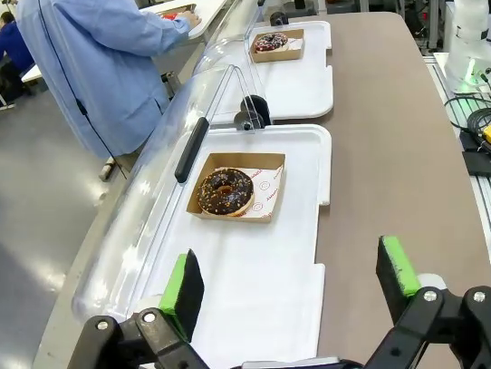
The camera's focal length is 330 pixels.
Prompt: Planning a pinch grasp: is the cardboard tray at (262,160) narrower than the 35 cm finger gap? Return a boolean.
Response: true

Prompt: Width of the chocolate donut at (226,191) please. I need it in cm. Roughly is fine. Digits only.
Response: 9

Prompt: Not the pixel distance, the real one: how far is the cardboard tray at (262,160) from the chocolate donut at (226,191) in cm? Roughly is fine. Digits only.
Response: 9

